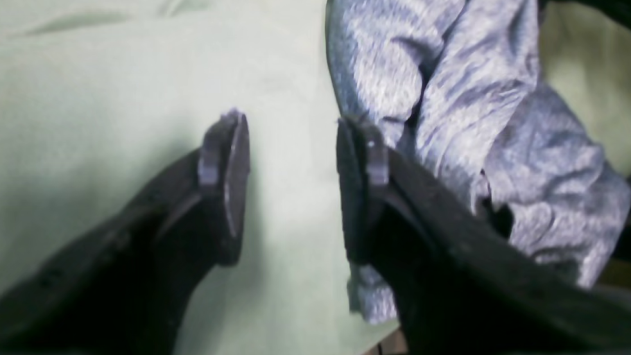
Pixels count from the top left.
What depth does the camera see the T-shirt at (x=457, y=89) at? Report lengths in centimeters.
19 cm.
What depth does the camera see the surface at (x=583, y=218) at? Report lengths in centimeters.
20 cm.
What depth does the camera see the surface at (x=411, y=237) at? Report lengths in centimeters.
7 cm.
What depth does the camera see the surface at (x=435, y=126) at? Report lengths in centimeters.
18 cm.
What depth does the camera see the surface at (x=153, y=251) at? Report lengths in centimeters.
7 cm.
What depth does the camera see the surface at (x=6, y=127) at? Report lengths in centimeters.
15 cm.
